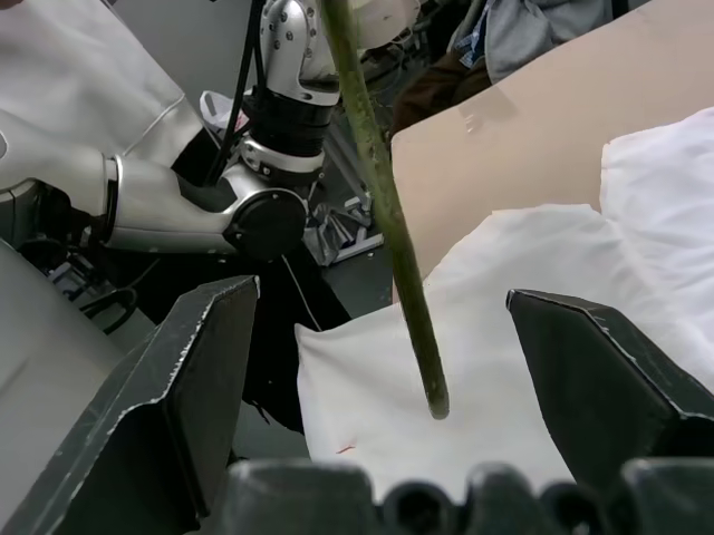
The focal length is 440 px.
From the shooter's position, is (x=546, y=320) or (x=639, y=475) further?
(x=546, y=320)

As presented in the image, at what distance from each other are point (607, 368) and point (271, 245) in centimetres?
32.4

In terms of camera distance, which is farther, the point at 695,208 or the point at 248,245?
the point at 248,245

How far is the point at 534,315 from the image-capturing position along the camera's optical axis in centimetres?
9.3

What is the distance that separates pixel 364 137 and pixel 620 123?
39.7cm

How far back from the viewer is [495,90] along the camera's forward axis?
573mm

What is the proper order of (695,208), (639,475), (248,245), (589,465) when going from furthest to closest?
(248,245) → (695,208) → (589,465) → (639,475)

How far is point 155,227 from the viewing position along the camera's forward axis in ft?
1.064

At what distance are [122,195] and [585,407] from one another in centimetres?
31.3

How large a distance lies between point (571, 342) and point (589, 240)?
250 millimetres

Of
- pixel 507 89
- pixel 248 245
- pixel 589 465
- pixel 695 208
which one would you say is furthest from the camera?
pixel 507 89

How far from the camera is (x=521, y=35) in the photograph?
37.92 inches

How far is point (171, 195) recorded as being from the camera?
0.332 metres

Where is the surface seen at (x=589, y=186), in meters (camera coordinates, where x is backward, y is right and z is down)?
(-0.341, 0.185, -0.063)

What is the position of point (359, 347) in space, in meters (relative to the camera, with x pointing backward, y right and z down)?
(-0.318, 0.006, 0.057)

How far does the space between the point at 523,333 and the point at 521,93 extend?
0.517 m

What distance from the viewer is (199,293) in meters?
0.079

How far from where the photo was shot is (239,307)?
87mm

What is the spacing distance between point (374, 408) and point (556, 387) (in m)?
0.215

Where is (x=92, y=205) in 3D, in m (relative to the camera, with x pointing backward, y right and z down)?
(-0.297, -0.176, -0.042)

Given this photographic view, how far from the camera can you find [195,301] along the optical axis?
0.248 feet

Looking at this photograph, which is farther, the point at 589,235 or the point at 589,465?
the point at 589,235

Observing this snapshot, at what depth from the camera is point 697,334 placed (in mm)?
216
